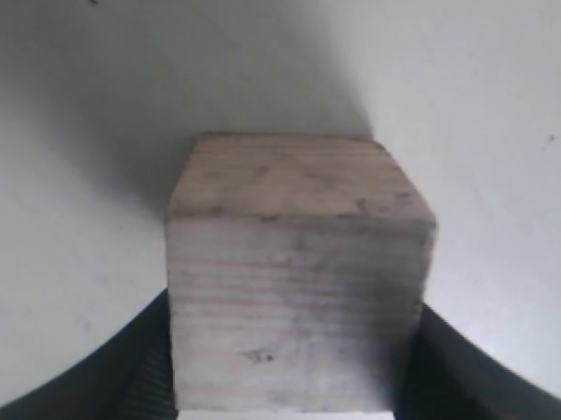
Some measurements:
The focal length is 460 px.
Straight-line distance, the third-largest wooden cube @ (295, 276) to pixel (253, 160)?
~3.3 cm.
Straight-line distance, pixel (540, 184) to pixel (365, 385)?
~10.0 cm.
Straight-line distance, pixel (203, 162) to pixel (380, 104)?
~5.4 cm.
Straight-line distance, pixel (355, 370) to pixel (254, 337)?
~2.3 cm.
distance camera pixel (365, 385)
~7.5 cm.
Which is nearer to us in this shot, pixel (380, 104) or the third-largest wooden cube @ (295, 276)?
The third-largest wooden cube @ (295, 276).
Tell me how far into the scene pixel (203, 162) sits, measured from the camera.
~10.5 cm.
